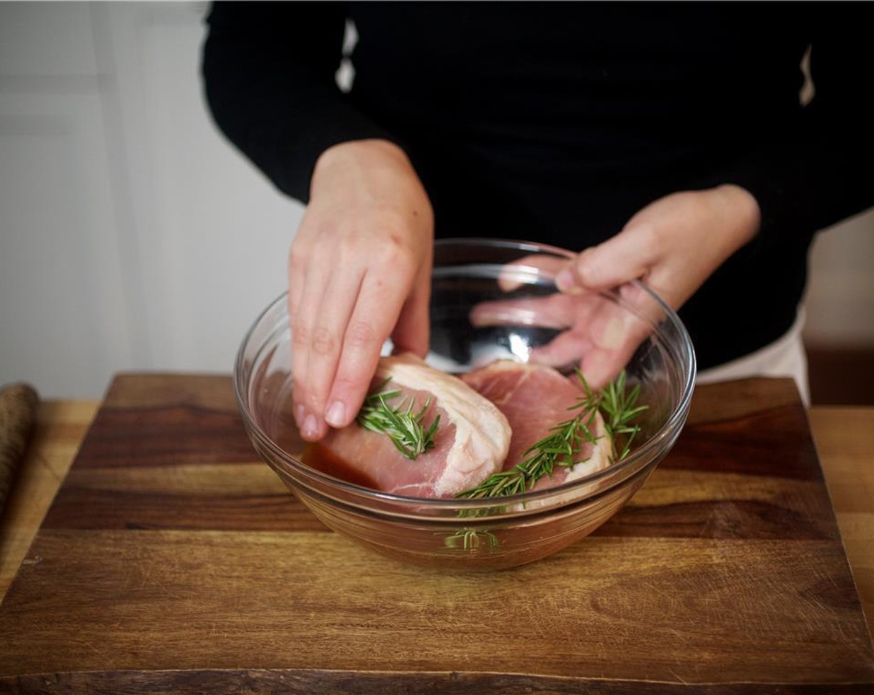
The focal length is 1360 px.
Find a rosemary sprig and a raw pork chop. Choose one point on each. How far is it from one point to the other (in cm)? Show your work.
Rosemary sprig: pixel (568, 439), depth ≈ 75.5 cm
Raw pork chop: pixel (454, 437), depth ≈ 74.1 cm
Gap across the image ≈ 6.4 cm
Depth gap = 75.5 − 74.1 = 1.4 cm
Straight-line distance = √(gap across the image² + depth gap²) = √(6.4² + 1.4²) = 6.6 cm
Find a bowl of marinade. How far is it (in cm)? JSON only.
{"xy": [485, 414], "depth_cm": 76.1}
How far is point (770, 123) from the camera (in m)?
0.987
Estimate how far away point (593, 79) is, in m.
0.932
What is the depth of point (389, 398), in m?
0.782
